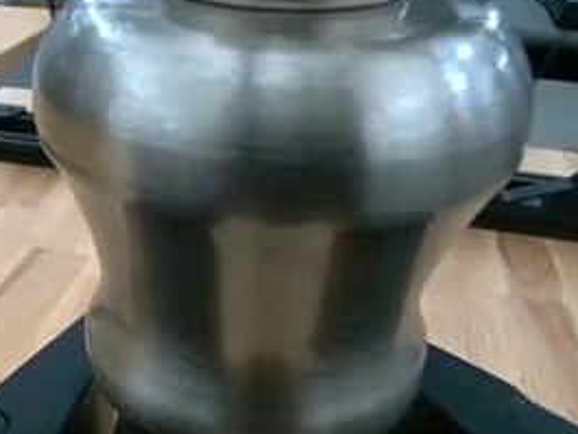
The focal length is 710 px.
Seen from the camera, the spot at pixel <411, 428> lies at a depth of 80 mm.
Along the camera's viewing axis, the spot at pixel <494, 127> is 65 mm out.
Looking through the camera, the spot at pixel <485, 415> is about 76 mm away.
The picture puts the spot at pixel <470, 127> at a depth of 63 mm.
The z-distance from the camera to the spot at pixel <129, 158> is 59 mm.
The camera is separated from the spot at pixel <164, 1> by 63 mm.
